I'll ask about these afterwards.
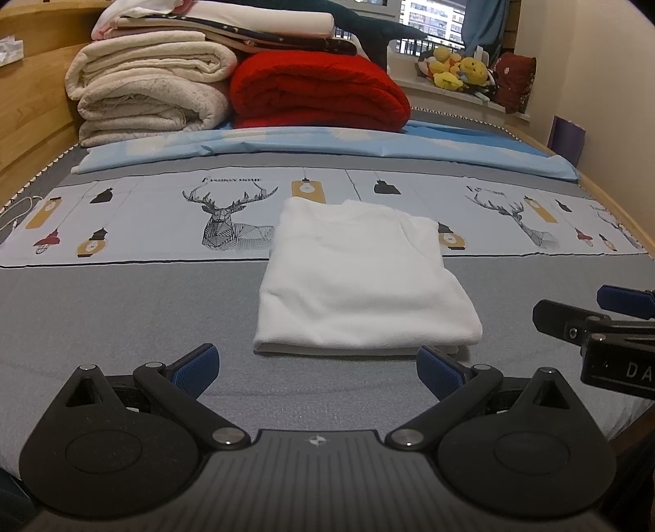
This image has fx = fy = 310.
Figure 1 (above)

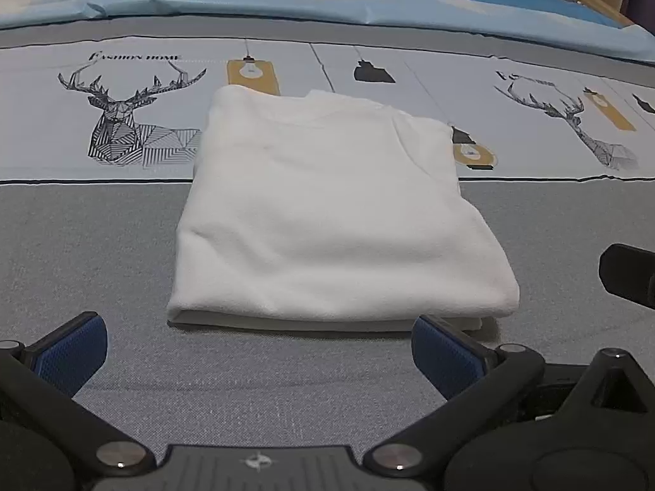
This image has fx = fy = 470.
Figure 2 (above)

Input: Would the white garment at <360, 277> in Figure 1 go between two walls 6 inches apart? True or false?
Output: false
